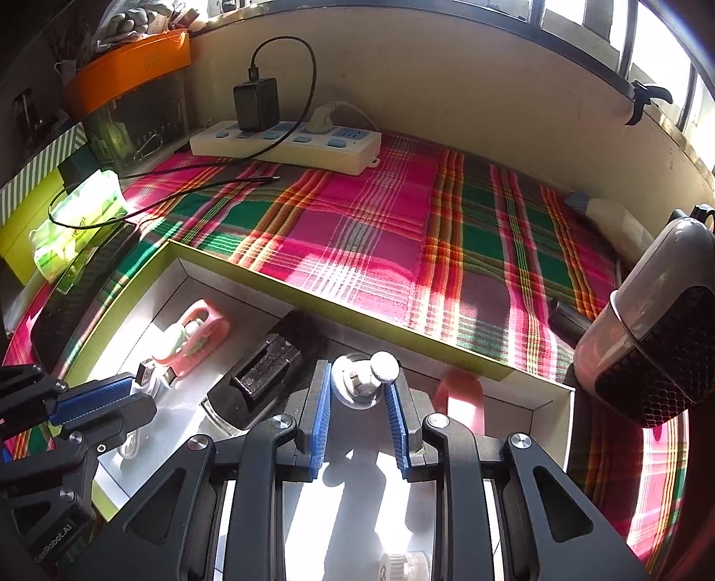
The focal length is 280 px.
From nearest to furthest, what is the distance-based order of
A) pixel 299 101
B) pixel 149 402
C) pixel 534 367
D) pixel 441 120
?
pixel 149 402
pixel 534 367
pixel 441 120
pixel 299 101

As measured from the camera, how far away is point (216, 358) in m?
0.136

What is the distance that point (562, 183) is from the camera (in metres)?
0.281

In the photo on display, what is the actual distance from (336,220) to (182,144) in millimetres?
365

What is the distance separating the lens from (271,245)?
7.41 inches

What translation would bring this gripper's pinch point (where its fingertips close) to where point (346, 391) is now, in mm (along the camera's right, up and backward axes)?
(-5, -1, 22)

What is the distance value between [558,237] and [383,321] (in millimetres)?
241

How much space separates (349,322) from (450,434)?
0.226 feet

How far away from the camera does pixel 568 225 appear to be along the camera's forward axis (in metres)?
0.241

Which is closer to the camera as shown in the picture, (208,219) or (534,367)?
(534,367)

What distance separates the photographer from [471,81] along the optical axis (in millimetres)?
238

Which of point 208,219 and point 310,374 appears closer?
point 310,374

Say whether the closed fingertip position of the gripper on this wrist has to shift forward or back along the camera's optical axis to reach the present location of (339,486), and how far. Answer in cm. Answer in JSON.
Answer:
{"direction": "back", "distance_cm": 2.6}

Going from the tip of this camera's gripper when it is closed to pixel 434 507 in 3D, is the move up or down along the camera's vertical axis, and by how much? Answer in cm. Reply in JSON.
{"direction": "down", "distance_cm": 6.0}

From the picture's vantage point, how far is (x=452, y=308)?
0.165 meters

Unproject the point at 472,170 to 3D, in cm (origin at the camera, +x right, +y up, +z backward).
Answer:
(14.1, 15.6, -28.5)

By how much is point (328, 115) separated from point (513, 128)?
23.7 centimetres

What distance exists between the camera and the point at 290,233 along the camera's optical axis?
0.197 metres

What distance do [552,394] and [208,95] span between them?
0.596 metres

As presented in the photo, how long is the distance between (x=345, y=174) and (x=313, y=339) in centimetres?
19.3

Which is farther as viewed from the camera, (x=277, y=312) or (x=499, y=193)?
(x=499, y=193)

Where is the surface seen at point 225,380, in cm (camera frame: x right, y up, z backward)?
(-5.8, -3.6, -10.9)

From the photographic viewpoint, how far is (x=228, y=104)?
349 mm

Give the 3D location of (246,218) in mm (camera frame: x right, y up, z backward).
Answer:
(-90, 67, -208)

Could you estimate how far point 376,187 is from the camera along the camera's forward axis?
24.2cm

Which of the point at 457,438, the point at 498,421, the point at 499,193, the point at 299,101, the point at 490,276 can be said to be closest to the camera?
the point at 457,438

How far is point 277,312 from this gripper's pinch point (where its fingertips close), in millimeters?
55
